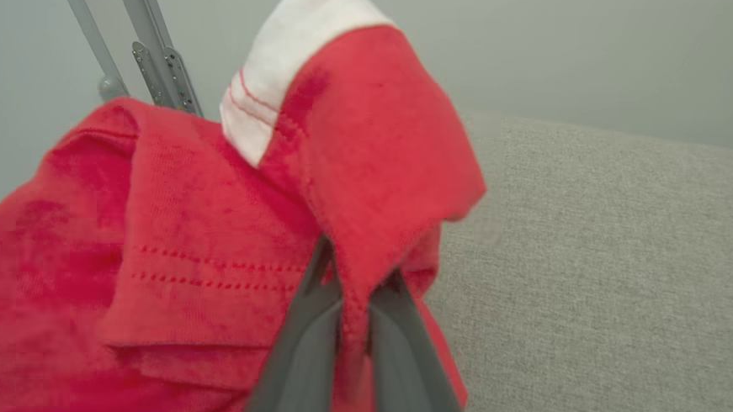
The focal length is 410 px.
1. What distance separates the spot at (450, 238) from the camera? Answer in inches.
9.5 in
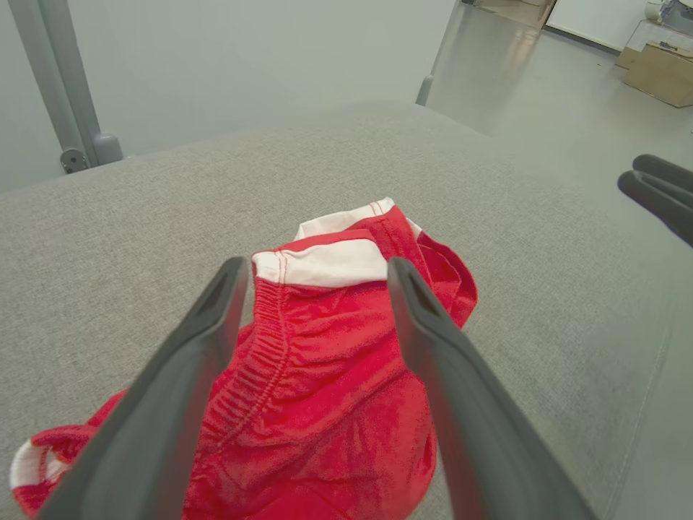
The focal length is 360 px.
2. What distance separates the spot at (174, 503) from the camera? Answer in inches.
2.4 in
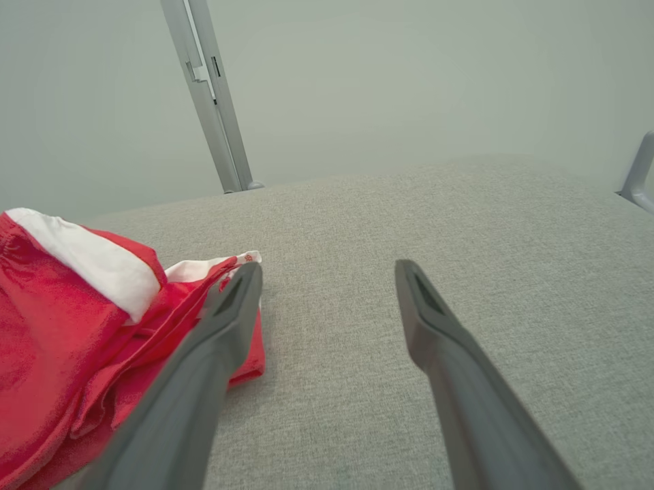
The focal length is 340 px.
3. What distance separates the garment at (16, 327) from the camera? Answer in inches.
7.2 in
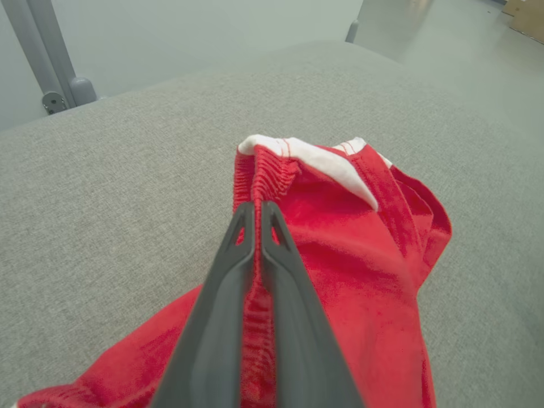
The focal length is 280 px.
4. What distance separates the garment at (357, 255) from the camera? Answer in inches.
5.2 in
